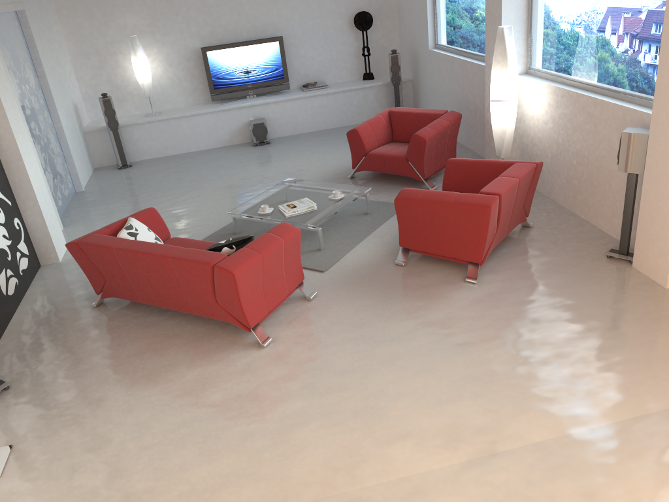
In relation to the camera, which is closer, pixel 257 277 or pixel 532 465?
pixel 532 465

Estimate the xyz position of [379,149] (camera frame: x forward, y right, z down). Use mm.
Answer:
(7293, 572, -1279)

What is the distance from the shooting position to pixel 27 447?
3.71 metres

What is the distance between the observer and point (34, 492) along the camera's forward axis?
3361 millimetres

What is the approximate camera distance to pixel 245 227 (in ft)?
21.3

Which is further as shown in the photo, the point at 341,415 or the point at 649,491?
the point at 341,415

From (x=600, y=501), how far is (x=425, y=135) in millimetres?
4606

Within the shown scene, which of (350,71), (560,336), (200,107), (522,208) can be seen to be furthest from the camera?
(350,71)

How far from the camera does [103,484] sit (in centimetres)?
335

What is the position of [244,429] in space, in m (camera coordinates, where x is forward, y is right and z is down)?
(3.63, -0.57, 1.12)

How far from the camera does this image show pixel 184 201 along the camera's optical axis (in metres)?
7.55

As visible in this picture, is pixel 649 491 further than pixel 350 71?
No

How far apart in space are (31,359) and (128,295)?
2.89 feet

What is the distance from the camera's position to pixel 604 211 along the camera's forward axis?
17.7 ft

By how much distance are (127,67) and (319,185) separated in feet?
16.1

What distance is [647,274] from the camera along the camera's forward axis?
15.3 ft

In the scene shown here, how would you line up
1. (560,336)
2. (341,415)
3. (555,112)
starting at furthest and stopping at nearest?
1. (555,112)
2. (560,336)
3. (341,415)

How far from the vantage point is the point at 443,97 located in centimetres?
874

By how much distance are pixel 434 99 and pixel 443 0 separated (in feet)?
4.70

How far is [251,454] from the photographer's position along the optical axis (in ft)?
11.3

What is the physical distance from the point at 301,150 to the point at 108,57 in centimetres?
355

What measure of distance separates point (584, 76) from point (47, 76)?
6.67 meters

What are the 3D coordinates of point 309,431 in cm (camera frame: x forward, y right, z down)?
(355, -15, 111)
